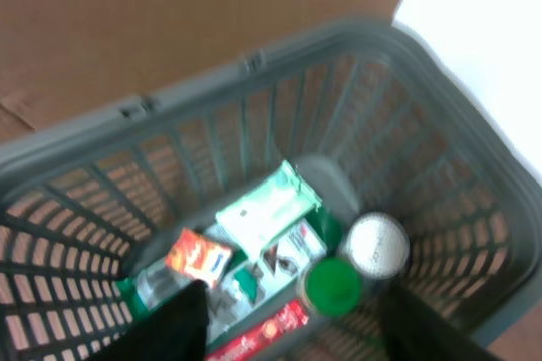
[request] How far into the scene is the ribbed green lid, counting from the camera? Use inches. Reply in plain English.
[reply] Somewhere near 15.4 inches.
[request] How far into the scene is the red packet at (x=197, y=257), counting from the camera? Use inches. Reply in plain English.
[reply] Somewhere near 16.7 inches.
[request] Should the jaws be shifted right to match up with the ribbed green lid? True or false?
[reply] true
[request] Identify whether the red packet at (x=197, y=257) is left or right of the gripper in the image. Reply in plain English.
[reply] Left, no doubt.
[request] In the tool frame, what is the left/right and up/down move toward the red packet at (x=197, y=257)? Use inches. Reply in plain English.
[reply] Move 5.0 inches to the left and 8.0 inches down.
